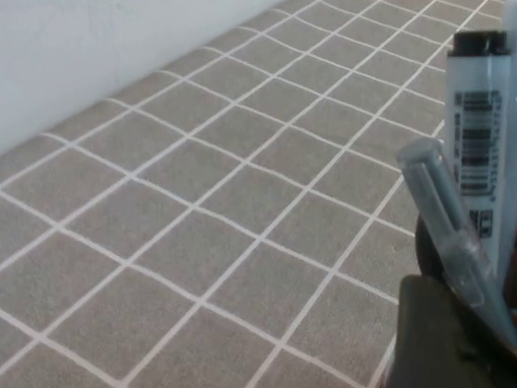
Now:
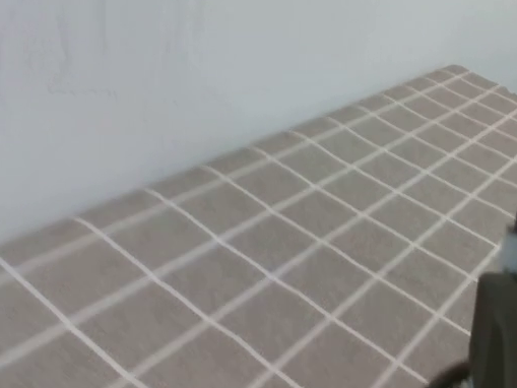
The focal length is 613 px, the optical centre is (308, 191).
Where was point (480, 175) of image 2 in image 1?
[431, 45]
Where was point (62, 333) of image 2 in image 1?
[53, 234]
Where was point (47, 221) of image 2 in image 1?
[16, 140]
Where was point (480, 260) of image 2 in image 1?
[439, 121]
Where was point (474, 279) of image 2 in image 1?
[436, 139]
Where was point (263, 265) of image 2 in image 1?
[236, 153]
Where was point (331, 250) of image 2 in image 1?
[298, 131]
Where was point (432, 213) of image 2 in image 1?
[389, 86]
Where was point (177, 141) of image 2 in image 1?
[128, 48]
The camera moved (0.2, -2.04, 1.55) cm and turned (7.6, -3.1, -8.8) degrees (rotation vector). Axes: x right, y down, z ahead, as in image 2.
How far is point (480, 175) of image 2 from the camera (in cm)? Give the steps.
Same point in image 1: (431, 45)
Lens distortion: small
Corrected for the turn = (431, 45) rotated by (-7.6, 3.1, 8.8) degrees = (478, 150)
Parallax in y = 150 - 175 = -25 px
Pixels from centre = 150 - 191 = -41 px
Depth = (focal length * move down - pixels from centre * move ahead) / parallax = (613 * (-2.04) - (-41) * 1.55) / (-25) = (-1250.52 - (-63.55)) / (-25) = -1186.97 / (-25) = 47.5 cm
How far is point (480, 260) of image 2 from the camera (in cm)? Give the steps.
Same point in image 1: (439, 121)
Lens distortion: small
Corrected for the turn = (439, 121) rotated by (-7.6, 3.1, 8.8) degrees = (476, 226)
Parallax in y = 226 - 260 = -34 px
Pixels from centre = 226 - 191 = 35 px
Depth = (focal length * move down - pixels from centre * move ahead) / parallax = (613 * (-2.04) - 35 * 1.55) / (-34) = (-1250.52 - 54.25) / (-34) = -1304.77 / (-34) = 38.4 cm
